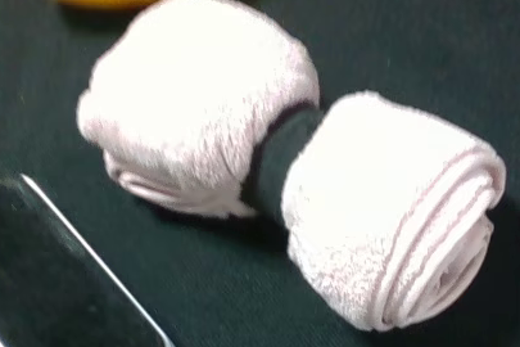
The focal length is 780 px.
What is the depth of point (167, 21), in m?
0.342
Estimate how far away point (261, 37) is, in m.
0.337
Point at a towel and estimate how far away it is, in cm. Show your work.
Pixel: (389, 189)
Opposite edges: (337, 312), (434, 117)
Apparent size = √((434 − 337)² + (312 − 117)²) = 218 px
Actual size ≈ 8.7 cm
Distance = focal length × actual size ÷ apparent size = 780 × 8.7 ÷ 218 = 31.1 cm
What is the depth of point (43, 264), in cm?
34.3
